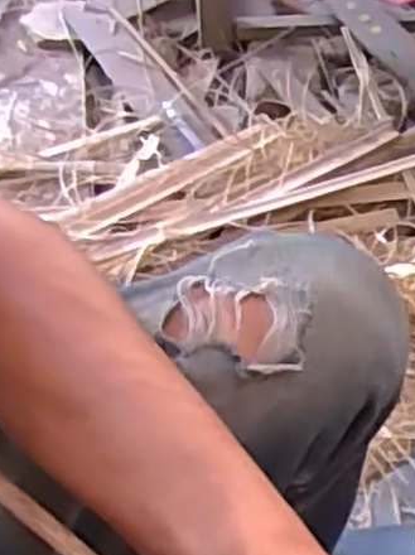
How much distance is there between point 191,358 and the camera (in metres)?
0.431

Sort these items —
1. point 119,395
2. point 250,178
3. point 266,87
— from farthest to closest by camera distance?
1. point 266,87
2. point 250,178
3. point 119,395

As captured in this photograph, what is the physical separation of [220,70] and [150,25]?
5.47 inches

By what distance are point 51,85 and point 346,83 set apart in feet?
1.424

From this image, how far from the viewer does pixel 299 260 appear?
445mm

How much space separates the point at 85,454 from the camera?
1.255ft

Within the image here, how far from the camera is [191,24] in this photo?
1.346 m

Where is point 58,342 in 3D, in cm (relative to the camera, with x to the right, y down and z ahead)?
(-6.3, 2.7, 39.4)

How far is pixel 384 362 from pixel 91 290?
148 millimetres

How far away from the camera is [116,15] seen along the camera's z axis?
134.0cm

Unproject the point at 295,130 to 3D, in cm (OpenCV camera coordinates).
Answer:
(11.6, -19.3, 114.5)

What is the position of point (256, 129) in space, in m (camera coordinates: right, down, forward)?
(0.064, -0.195, 1.154)

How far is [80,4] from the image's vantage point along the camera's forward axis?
1382 millimetres

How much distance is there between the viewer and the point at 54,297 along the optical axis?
0.411 m

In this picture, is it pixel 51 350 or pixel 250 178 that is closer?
pixel 51 350

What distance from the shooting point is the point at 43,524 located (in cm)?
36.7

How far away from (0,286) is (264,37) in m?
0.972

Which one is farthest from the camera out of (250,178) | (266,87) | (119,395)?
(266,87)

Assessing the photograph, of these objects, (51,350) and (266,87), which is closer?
(51,350)

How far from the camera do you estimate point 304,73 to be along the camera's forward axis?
1.214 meters

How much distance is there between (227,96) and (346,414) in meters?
0.885

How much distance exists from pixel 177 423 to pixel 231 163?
0.793 m
